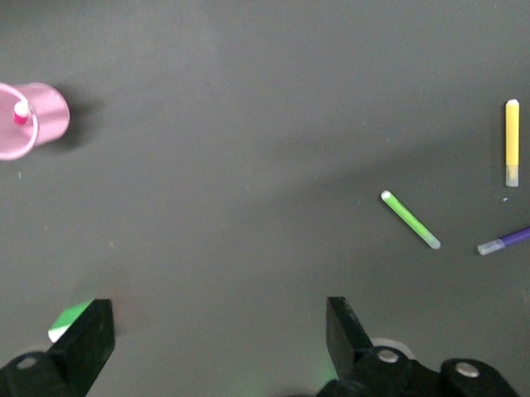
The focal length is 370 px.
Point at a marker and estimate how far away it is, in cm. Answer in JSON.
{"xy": [388, 197], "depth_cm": 56.2}
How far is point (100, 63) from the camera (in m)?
0.508
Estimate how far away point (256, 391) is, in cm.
68.1
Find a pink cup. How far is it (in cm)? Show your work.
Location: (2, 134)
Edge pixels: (15, 85), (15, 158)
Size in the image = 158 − 85 = 73 px
Actual size ≈ 8.9 cm
Distance = focal length × actual size / size in the image = 370 × 8.9 / 73 = 45.1 cm
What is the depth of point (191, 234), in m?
0.586
